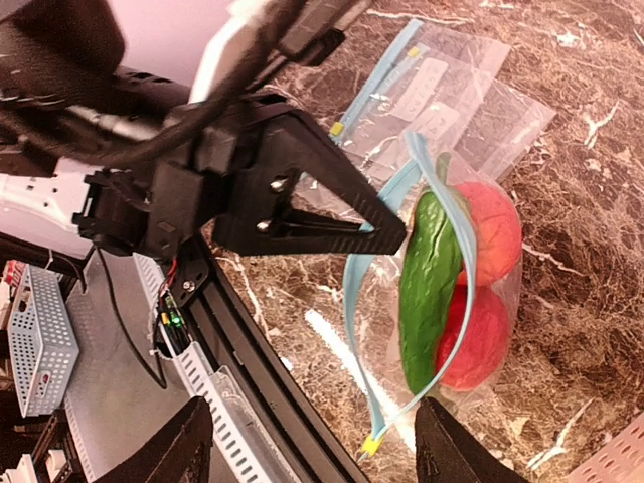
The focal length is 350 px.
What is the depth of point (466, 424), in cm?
22.5
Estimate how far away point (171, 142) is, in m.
0.113
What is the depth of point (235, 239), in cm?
15.5
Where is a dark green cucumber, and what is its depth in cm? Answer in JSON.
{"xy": [433, 267], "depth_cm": 15.3}
